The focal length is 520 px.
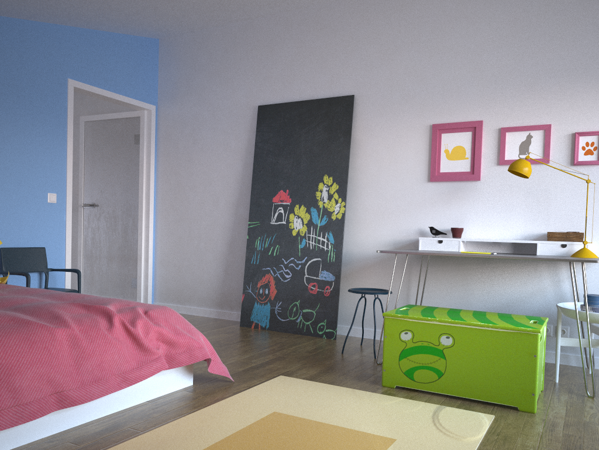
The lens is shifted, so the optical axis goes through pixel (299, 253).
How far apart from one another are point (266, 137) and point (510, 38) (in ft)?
6.94

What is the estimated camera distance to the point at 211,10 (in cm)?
434

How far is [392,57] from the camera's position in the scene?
416 centimetres

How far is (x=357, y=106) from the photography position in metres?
4.32

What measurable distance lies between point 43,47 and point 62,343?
3171mm

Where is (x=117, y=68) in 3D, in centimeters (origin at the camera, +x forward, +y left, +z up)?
(495, 173, 177)

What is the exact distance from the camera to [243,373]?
10.2 ft

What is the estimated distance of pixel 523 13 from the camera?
3.68m

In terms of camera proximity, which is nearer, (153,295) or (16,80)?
(16,80)

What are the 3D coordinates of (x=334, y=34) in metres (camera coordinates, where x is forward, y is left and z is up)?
(4.41, -0.30, 1.86)

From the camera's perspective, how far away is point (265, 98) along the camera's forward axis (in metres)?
4.76

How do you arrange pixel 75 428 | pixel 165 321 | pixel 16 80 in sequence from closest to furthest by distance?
pixel 75 428, pixel 165 321, pixel 16 80

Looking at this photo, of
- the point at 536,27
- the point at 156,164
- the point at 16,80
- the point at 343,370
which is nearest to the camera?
the point at 343,370

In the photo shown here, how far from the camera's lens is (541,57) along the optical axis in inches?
143

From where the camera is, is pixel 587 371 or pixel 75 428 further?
pixel 587 371

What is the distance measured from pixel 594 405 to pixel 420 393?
34.9 inches

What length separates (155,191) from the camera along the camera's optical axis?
5440 mm

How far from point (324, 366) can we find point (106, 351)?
58.7 inches

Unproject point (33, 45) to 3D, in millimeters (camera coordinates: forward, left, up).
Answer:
(4201, 2156, 1681)

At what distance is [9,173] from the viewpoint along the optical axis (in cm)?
407

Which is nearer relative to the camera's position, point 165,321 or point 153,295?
point 165,321

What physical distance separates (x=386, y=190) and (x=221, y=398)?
2.28 meters

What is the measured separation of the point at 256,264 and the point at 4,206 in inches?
81.1
